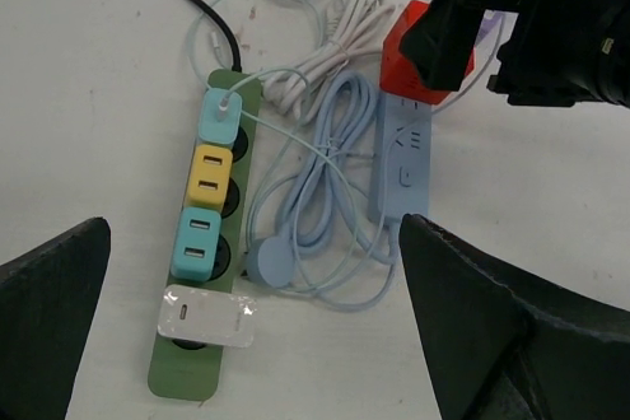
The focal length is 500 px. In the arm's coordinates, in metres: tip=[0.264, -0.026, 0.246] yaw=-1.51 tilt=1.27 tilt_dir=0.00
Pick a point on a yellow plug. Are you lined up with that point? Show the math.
Yellow plug: pixel (208, 181)
Where the gripper would land, going straight down: (216, 289)
Error right in the picture ≈ -0.008 m
Error up in the picture ≈ 0.070 m
Picture right, in the arm's axes = (cos(yaw), sin(yaw)) = (cos(-1.51), sin(-1.51)) = (0.061, -0.998)
Picture up, in the arm's axes = (-sin(yaw), cos(yaw)) = (0.998, 0.061)
Move = error right * picture right + error up * picture up = -0.008 * (0.061, -0.998) + 0.070 * (0.998, 0.061) = (0.069, 0.012) m
New position = tip + move = (0.264, -0.026) + (0.069, 0.012) = (0.333, -0.014) m
Length of the move = sqrt(0.069^2 + 0.012^2) = 0.070 m
Lined up (within 0.02 m)? 0.070 >= 0.02, so no
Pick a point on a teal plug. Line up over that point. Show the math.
Teal plug: pixel (200, 224)
Where the gripper would land, going straight down: (216, 289)
Error right in the picture ≈ -0.012 m
Error up in the picture ≈ 0.041 m
Picture right, in the arm's axes = (cos(yaw), sin(yaw)) = (cos(-1.51), sin(-1.51)) = (0.061, -0.998)
Picture up, in the arm's axes = (-sin(yaw), cos(yaw)) = (0.998, 0.061)
Move = error right * picture right + error up * picture up = -0.012 * (0.061, -0.998) + 0.041 * (0.998, 0.061) = (0.040, 0.014) m
New position = tip + move = (0.264, -0.026) + (0.040, 0.014) = (0.304, -0.012) m
Length of the move = sqrt(0.040^2 + 0.014^2) = 0.042 m
Lined up to begin with (within 0.02 m)? 0.042 >= 0.02, so no
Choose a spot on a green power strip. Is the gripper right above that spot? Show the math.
Green power strip: pixel (186, 372)
Where the gripper would land, going straight down: (216, 289)
Error right in the picture ≈ -0.013 m
Error up in the picture ≈ -0.045 m
Picture right, in the arm's axes = (cos(yaw), sin(yaw)) = (cos(-1.51), sin(-1.51)) = (0.061, -0.998)
Picture up, in the arm's axes = (-sin(yaw), cos(yaw)) = (0.998, 0.061)
Move = error right * picture right + error up * picture up = -0.013 * (0.061, -0.998) + (-0.045) * (0.998, 0.061) = (-0.046, 0.010) m
New position = tip + move = (0.264, -0.026) + (-0.046, 0.010) = (0.218, -0.016) m
Length of the move = sqrt((-0.046)^2 + 0.010^2) = 0.047 m
Lined up (within 0.02 m)? 0.047 >= 0.02, so no
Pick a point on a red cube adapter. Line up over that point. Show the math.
Red cube adapter: pixel (400, 79)
Where the gripper would land, going straight down: (216, 289)
Error right in the picture ≈ 0.150 m
Error up in the picture ≈ 0.182 m
Picture right, in the arm's axes = (cos(yaw), sin(yaw)) = (cos(-1.51), sin(-1.51)) = (0.061, -0.998)
Picture up, in the arm's axes = (-sin(yaw), cos(yaw)) = (0.998, 0.061)
Move = error right * picture right + error up * picture up = 0.150 * (0.061, -0.998) + 0.182 * (0.998, 0.061) = (0.191, -0.139) m
New position = tip + move = (0.264, -0.026) + (0.191, -0.139) = (0.455, -0.165) m
Length of the move = sqrt(0.191^2 + (-0.139)^2) = 0.236 m
Lined up to begin with (within 0.02 m)? 0.236 >= 0.02, so no
